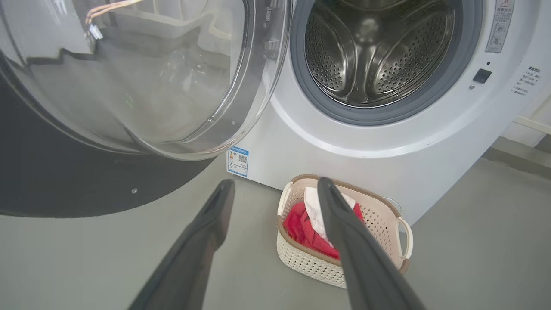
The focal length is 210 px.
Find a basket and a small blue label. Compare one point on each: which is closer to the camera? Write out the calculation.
Basket: pixel (303, 259), depth ≈ 42.4 cm
Small blue label: pixel (238, 155), depth ≈ 62.9 cm
Depths: 42.4 < 62.9
Closer to the camera: basket
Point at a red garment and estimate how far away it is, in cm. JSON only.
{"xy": [297, 224], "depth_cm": 50.5}
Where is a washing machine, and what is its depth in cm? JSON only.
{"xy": [398, 119], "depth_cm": 45.0}
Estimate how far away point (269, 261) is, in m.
0.503
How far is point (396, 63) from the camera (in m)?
0.624
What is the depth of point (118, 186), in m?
0.239
